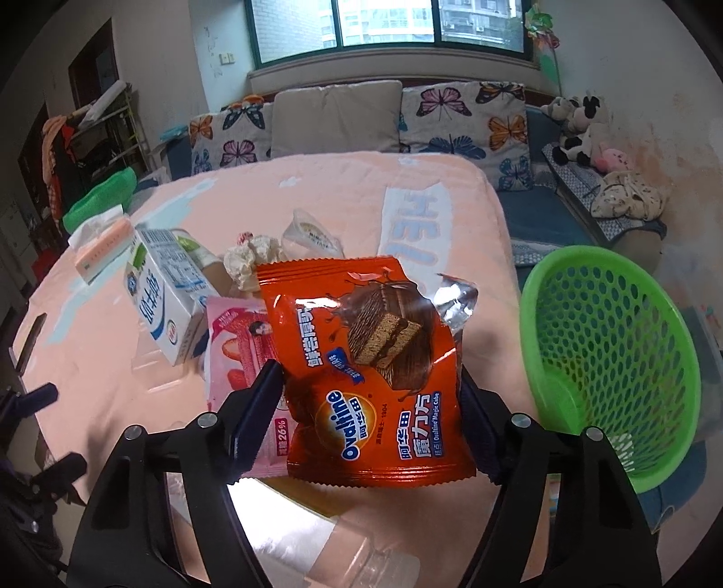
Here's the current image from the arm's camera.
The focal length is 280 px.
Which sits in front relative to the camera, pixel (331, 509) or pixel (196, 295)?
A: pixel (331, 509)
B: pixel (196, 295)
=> A
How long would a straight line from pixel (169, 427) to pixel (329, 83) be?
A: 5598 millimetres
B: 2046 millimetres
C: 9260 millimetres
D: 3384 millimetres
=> B
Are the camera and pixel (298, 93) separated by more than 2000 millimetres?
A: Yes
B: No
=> B
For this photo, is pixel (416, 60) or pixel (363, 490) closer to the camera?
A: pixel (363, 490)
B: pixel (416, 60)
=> A
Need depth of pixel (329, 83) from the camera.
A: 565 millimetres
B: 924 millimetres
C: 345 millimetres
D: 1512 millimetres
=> D
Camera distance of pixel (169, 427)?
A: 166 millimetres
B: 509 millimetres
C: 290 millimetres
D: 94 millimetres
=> A
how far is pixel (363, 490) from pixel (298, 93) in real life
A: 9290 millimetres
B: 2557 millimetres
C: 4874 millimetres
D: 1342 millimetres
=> D
